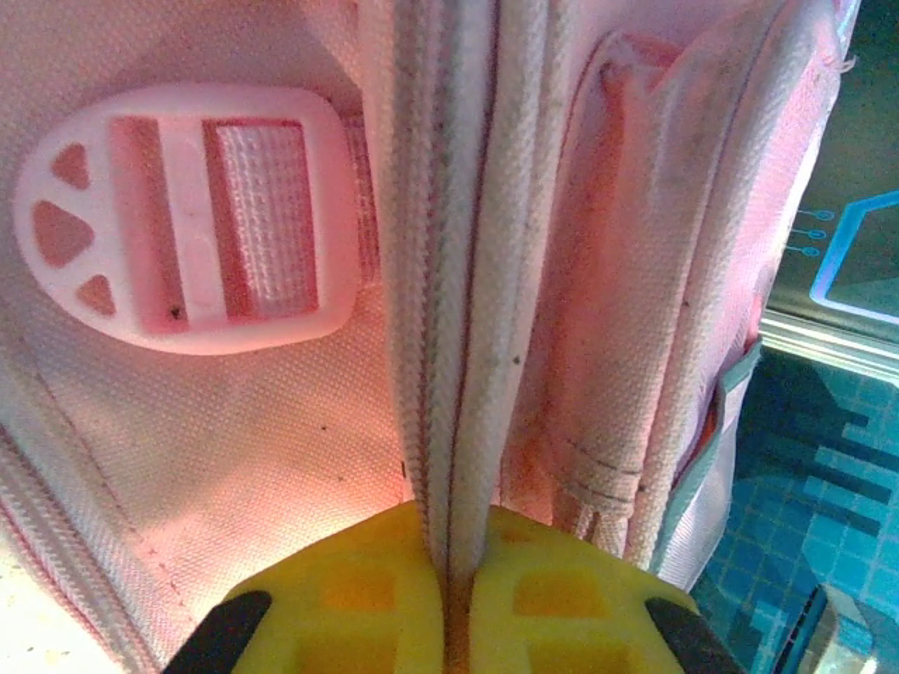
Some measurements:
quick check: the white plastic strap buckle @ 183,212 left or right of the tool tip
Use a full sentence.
To grasp the white plastic strap buckle @ 183,212, the jaws have to slide left.
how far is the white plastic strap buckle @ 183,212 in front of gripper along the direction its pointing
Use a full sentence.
Measured along the approach axis, the fingertips are short of the white plastic strap buckle @ 183,212 by 0.2 in.
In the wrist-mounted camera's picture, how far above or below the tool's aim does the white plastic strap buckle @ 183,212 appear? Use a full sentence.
In the gripper's frame, the white plastic strap buckle @ 183,212 sits relative to its pointing line, up or down, at 2.1 in up.
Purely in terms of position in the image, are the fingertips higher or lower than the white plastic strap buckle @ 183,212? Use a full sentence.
In the image, the fingertips appear lower than the white plastic strap buckle @ 183,212.
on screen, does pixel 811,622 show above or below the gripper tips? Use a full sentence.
In the image, pixel 811,622 is below the gripper tips.
